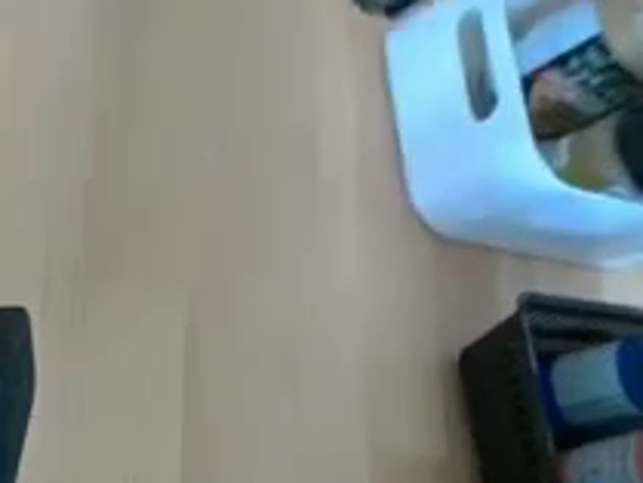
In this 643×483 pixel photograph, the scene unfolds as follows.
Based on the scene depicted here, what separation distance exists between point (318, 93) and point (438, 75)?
5.9cm

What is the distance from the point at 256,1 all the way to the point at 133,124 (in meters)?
0.109

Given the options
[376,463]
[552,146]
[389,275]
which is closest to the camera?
[376,463]

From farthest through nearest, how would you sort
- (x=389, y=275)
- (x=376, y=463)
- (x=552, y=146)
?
(x=552, y=146), (x=389, y=275), (x=376, y=463)

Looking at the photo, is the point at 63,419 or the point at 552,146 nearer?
the point at 63,419

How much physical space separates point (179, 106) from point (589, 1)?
0.219 metres

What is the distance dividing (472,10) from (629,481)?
0.223m

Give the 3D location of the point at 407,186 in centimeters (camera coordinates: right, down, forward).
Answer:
(4.2, -2.8, 49.6)

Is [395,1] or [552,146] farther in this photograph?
[552,146]

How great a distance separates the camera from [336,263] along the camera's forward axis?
44.8 centimetres

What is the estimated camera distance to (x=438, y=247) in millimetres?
499

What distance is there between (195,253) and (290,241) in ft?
0.172

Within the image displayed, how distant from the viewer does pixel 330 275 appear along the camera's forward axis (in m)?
0.442

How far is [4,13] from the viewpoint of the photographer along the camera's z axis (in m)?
0.374

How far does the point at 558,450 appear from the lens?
48.6 centimetres

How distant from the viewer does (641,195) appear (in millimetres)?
471

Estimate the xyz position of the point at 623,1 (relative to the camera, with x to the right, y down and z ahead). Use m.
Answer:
(0.146, -0.117, 0.485)

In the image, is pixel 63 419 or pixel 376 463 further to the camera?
pixel 376 463

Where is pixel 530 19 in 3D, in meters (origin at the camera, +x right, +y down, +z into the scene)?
(0.112, -0.120, 0.539)

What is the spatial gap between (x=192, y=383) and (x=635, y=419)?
0.680 feet

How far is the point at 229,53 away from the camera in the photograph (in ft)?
1.464

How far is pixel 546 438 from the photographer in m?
0.425

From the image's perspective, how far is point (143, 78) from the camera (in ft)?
1.342
